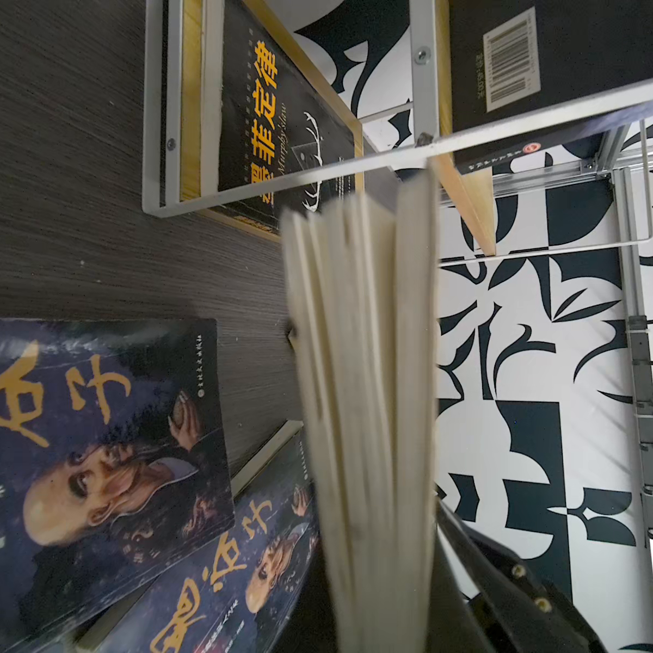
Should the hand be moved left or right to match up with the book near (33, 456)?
left

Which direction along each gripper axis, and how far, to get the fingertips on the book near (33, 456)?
16.4 cm to the left, 5.0 cm down, 6.9 cm forward

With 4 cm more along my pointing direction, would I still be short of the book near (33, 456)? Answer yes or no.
yes

